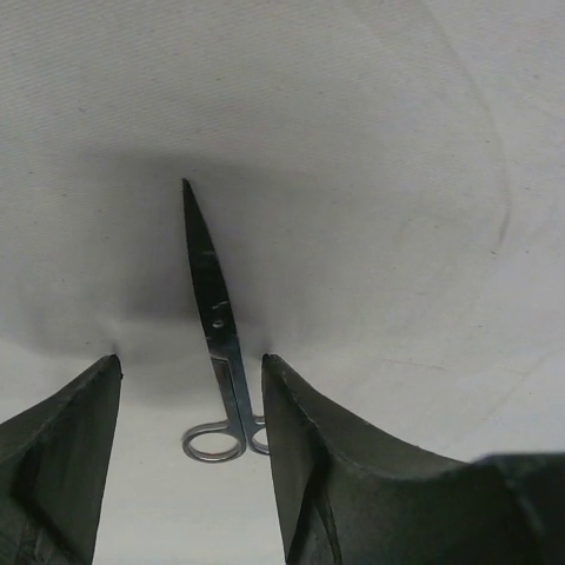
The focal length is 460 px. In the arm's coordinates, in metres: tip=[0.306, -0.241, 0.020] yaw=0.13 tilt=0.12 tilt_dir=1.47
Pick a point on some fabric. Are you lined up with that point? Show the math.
Fabric: at (380, 153)
Spot straight below the gripper: (191, 351)
Error right in the picture: about 0.045 m
Error up in the picture: about 0.070 m
Picture right, in the arm's axes = (cos(yaw), sin(yaw)) = (cos(0.13), sin(0.13)) = (0.992, 0.130)
Picture up, in the arm's axes = (-sin(yaw), cos(yaw)) = (-0.130, 0.992)
Move = error right * picture right + error up * picture up = 0.045 * (0.992, 0.130) + 0.070 * (-0.130, 0.992) = (0.036, 0.075) m
Goal = tip + move = (0.306, -0.241) + (0.036, 0.075) = (0.342, -0.166) m
Length of the move = sqrt(0.036^2 + 0.075^2) = 0.083 m
Lined up (within 0.02 m)? 0.083 >= 0.02, so no
